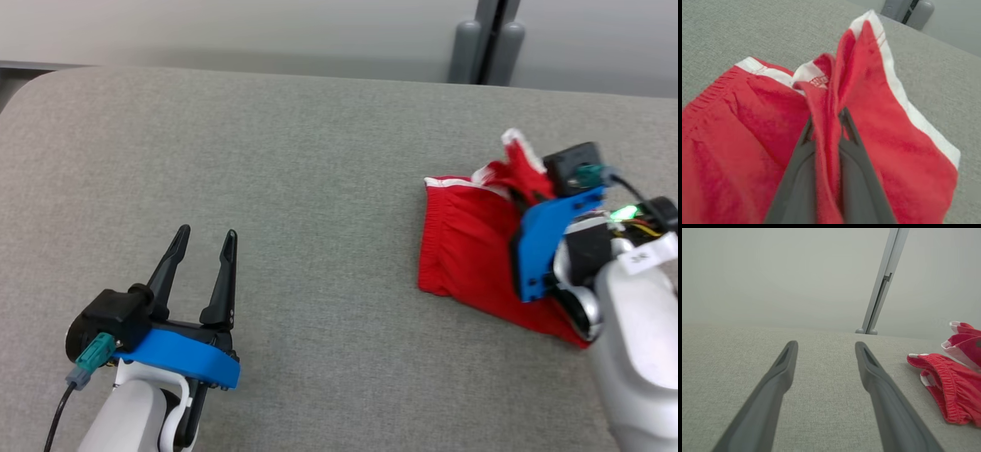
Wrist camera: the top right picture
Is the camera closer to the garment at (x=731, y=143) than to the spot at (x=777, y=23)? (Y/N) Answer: Y
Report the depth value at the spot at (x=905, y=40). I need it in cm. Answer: 26.6
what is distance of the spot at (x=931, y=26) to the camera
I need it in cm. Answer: 53.6
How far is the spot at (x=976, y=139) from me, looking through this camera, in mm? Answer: 208
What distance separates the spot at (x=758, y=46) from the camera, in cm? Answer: 22.1
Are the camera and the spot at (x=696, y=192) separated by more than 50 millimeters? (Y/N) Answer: Y
